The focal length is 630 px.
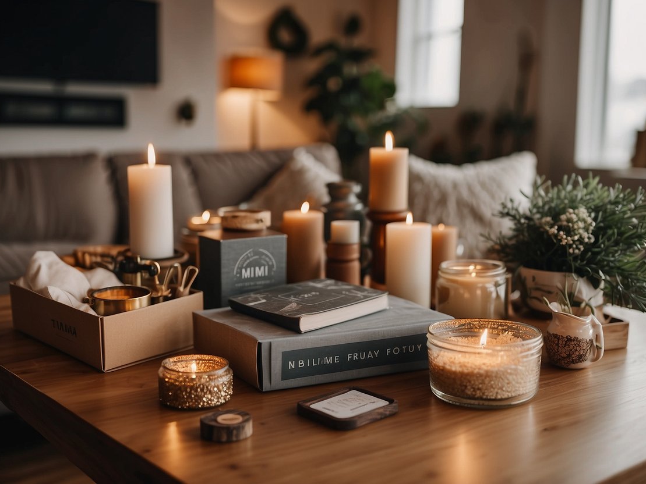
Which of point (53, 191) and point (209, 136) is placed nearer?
point (53, 191)

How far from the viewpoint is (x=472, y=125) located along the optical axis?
424 centimetres

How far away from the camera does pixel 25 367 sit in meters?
0.95

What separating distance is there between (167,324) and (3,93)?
3.48 metres

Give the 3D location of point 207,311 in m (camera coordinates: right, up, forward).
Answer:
(-0.18, -0.11, 0.97)

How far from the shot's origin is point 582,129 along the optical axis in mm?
3562

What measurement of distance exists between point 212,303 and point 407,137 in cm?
366

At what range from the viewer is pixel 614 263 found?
1.08 metres

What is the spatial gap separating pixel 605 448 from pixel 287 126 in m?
4.73

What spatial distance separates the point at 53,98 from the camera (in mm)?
4027

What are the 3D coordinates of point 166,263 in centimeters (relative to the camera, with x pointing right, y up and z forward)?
(-28, -4, 113)

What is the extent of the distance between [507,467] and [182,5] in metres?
4.44

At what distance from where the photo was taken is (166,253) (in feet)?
3.83

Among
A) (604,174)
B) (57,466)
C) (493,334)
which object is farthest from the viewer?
(604,174)

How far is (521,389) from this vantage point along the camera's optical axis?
2.61 feet

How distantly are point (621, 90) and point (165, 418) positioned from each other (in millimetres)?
3348

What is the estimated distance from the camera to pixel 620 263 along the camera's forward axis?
1085 millimetres

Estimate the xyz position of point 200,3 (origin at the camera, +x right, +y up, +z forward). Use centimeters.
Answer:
(-88, 172, 456)

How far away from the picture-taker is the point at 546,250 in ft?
3.77

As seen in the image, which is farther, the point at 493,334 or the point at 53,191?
the point at 53,191

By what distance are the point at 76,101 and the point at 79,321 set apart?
355 cm

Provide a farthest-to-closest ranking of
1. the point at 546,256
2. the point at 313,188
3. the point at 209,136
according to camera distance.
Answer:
the point at 209,136 > the point at 313,188 > the point at 546,256

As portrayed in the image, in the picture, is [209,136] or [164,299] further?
[209,136]
